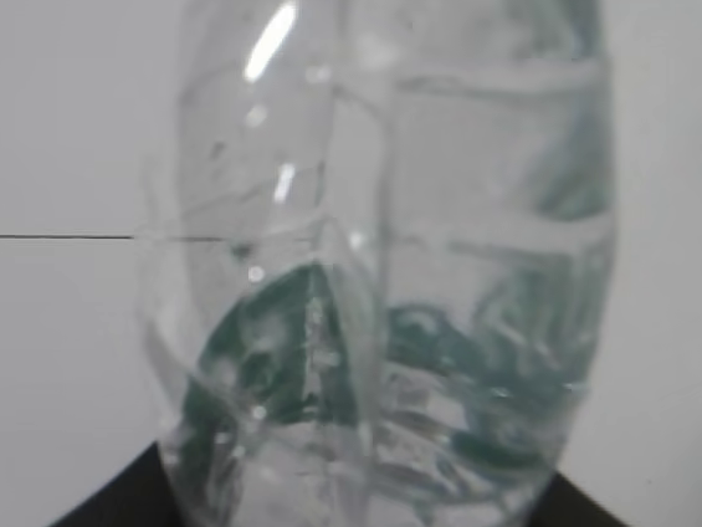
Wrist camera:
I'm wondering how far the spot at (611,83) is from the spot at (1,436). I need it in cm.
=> ~38.9 centimetres
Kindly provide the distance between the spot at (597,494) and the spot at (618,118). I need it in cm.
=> ~20.5 centimetres
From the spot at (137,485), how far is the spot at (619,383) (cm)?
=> ~29.9 centimetres
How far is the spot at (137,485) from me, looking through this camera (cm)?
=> ~8.2 centimetres
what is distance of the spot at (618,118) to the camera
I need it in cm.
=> ~33.5 centimetres
